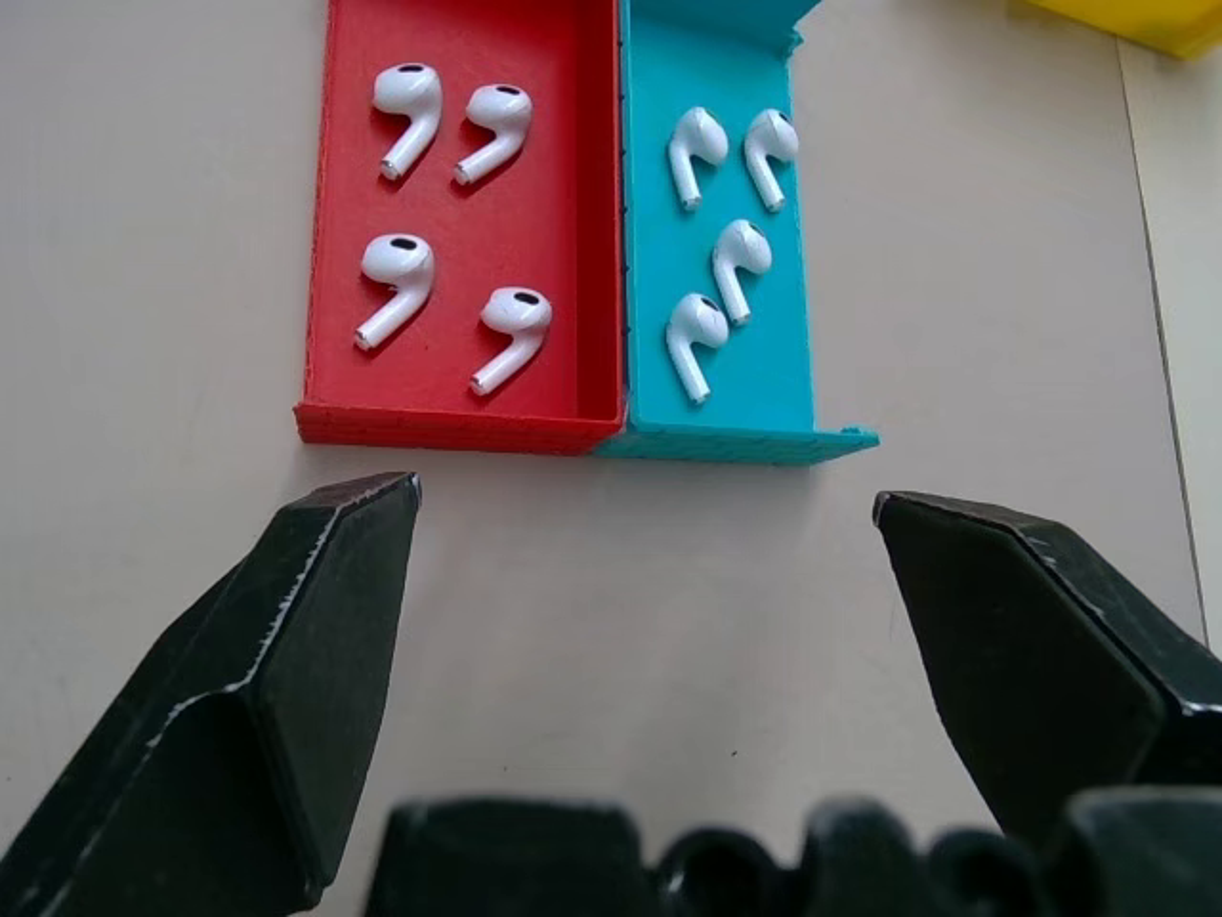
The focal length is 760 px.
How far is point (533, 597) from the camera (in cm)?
18.7
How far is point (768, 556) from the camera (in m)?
0.211
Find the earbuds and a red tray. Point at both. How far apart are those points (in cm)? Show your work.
Earbuds: at (407, 264), depth ≈ 18.5 cm
Red tray: at (344, 289), depth ≈ 18.9 cm
Gap in the image plane ≈ 1.8 cm
Depth gap = 18.9 − 18.5 = 0.4 cm
Distance = √(gap in the image plane² + depth gap²) = √(1.8² + 0.4²) = 1.8 cm
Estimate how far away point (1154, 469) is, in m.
0.276
